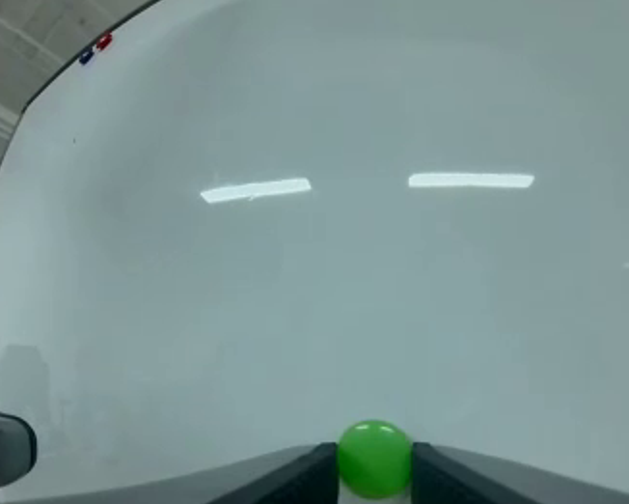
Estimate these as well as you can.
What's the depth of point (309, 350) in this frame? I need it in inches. 4.5 inches
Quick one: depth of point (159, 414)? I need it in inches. 5.2 inches
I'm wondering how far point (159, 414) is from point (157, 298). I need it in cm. 6.0 centimeters
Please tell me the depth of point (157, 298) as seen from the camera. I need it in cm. 15.2 centimeters
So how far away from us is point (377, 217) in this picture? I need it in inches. 4.8 inches
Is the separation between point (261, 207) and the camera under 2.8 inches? no
